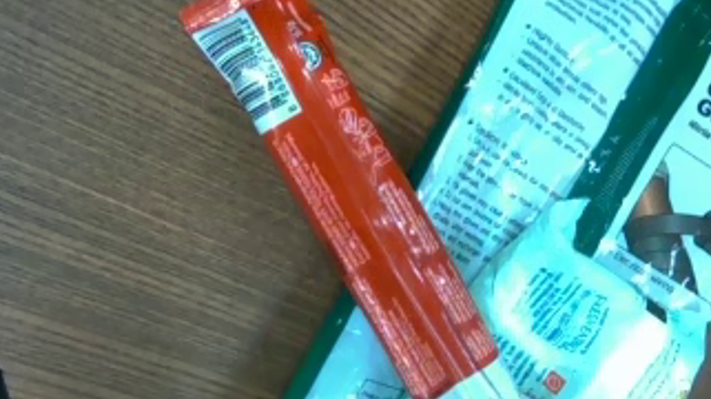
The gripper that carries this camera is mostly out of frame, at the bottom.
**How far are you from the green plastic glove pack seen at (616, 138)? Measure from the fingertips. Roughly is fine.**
~16 cm.

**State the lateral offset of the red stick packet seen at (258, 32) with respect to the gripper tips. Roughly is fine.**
3 cm to the left.

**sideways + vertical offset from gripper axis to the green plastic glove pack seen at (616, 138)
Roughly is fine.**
8 cm to the right / 3 cm down.

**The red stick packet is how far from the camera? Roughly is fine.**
~19 cm.

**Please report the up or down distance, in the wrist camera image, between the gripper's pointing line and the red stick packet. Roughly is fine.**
1 cm up.

